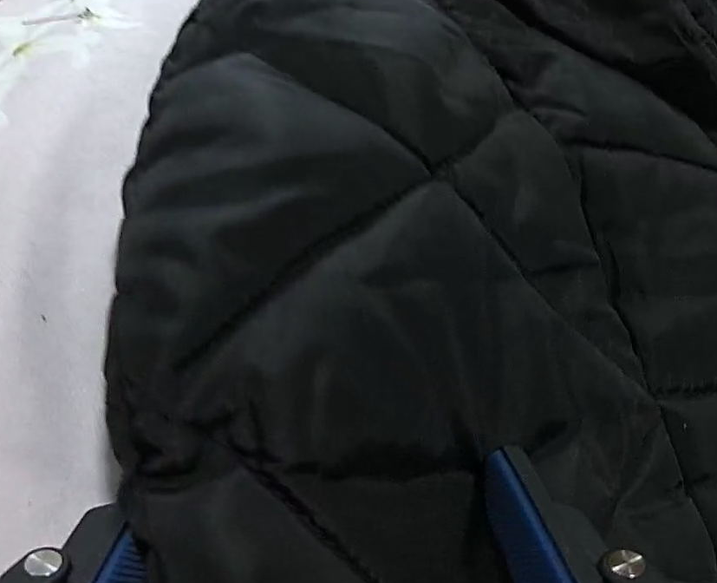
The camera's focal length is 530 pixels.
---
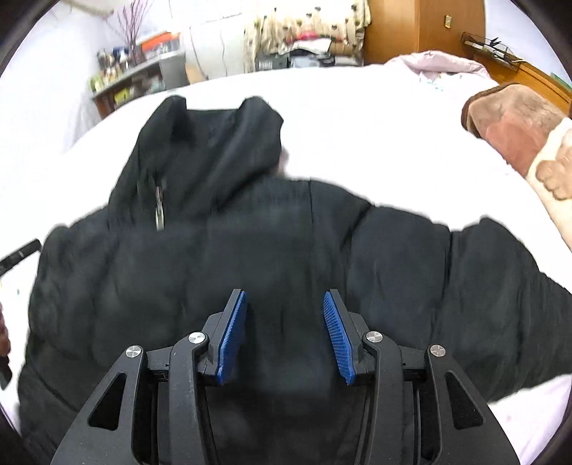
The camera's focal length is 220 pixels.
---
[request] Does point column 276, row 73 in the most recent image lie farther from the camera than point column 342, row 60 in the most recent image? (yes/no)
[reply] no
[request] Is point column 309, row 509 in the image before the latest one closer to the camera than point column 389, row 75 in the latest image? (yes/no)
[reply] yes
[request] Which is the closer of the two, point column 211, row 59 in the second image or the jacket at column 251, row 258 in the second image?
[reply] the jacket at column 251, row 258 in the second image
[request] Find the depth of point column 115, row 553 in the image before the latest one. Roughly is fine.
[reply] 76 millimeters
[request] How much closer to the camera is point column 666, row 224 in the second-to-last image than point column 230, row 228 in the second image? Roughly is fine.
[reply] 34 millimeters
